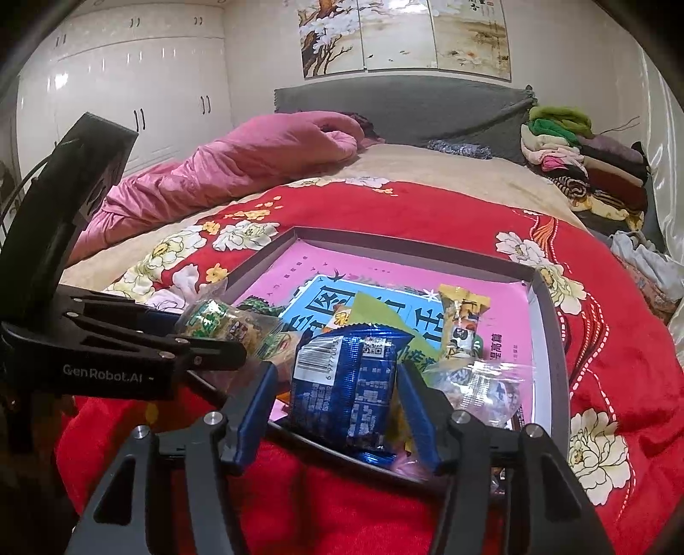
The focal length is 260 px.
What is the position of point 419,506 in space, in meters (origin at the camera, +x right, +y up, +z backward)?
(0.042, -0.110, -0.102)

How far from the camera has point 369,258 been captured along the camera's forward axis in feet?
1.000

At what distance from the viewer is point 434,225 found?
38.5cm

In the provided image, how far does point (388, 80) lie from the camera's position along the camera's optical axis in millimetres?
1504

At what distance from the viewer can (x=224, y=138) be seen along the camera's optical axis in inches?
25.57

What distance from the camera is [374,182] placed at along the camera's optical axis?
0.581m

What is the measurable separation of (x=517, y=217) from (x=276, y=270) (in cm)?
46.6

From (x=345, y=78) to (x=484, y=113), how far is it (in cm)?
118.7

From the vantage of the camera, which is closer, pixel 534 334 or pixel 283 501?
pixel 283 501

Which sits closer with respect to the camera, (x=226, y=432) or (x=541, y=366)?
(x=226, y=432)

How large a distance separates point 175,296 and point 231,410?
0.935 feet

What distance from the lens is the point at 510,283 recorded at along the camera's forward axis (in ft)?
0.767

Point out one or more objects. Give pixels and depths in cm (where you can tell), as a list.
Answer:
- grey headboard (402, 106): 155.5 cm
- pink quilt (239, 179): 66.8 cm
- blue snack packet (346, 384): 12.1 cm
- clear packet (479, 388)
- shallow grey tray (552, 308): 17.4 cm
- yellow bar (461, 324): 14.9 cm

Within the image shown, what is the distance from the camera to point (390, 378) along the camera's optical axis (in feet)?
0.381

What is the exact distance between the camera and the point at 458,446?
63 millimetres

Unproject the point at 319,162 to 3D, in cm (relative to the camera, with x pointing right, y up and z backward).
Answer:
(-7.0, 47.4, -82.0)

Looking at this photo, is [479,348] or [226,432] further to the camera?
[479,348]

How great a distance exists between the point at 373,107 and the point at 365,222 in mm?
1860
